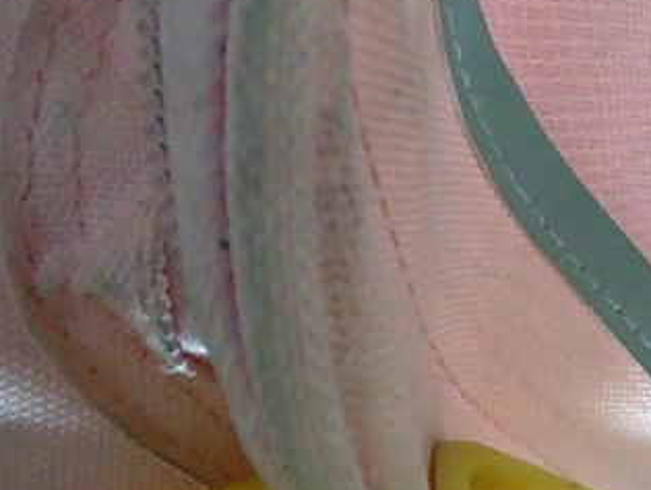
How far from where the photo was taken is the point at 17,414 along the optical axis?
0.280ft

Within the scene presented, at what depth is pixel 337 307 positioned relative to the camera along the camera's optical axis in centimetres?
7.3

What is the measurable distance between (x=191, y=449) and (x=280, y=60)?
41 mm

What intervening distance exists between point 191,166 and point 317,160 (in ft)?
0.036

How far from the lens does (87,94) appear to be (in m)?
0.078

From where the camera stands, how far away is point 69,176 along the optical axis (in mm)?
79

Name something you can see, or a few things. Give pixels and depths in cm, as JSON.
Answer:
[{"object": "pale piping", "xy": [294, 207], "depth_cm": 7.0}]

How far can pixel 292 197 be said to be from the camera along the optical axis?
0.070 meters

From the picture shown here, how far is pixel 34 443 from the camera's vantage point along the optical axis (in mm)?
86

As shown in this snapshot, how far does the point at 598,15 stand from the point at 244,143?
0.273 feet

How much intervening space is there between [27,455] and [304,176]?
4.2cm

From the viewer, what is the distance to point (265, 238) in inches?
2.75

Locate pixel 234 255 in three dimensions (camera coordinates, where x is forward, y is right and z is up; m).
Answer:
(0.071, -0.008, -0.001)

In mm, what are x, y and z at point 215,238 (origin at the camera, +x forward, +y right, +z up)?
(72, -9, 1)

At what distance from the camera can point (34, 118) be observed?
80mm
